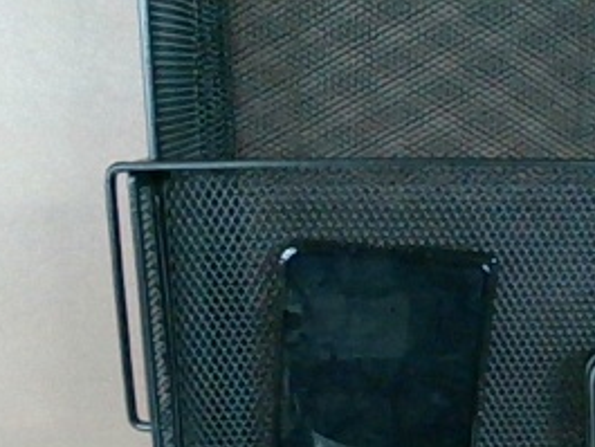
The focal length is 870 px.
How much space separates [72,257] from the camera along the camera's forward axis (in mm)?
432

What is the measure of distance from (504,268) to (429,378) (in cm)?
4.5

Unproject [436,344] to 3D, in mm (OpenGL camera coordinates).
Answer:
(46, -40, -283)

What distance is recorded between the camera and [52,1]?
1.362 feet

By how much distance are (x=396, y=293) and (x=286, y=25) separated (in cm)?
17.0

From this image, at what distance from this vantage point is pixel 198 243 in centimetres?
29.7

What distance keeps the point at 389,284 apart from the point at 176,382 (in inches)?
3.23

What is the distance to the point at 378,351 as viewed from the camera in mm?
285

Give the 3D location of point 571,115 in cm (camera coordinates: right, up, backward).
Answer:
(12.9, 5.1, -40.2)

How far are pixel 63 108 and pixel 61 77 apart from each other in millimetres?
14

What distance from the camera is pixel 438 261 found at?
11.09 inches

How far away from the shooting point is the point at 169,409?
11.84 inches

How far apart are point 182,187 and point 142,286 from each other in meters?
0.036

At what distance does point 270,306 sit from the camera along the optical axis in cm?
29.8

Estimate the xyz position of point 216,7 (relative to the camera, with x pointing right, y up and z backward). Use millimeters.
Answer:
(-34, 93, -403)

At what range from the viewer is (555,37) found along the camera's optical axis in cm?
39.8

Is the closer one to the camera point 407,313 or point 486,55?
point 407,313

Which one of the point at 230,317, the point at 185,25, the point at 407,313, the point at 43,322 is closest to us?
the point at 407,313

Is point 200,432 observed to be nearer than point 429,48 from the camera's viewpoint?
Yes

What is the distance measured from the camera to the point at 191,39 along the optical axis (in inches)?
13.25

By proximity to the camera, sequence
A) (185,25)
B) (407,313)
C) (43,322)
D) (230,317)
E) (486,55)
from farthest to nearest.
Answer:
1. (43,322)
2. (486,55)
3. (185,25)
4. (230,317)
5. (407,313)

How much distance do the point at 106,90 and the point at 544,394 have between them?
9.52 inches

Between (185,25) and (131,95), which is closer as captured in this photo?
(185,25)
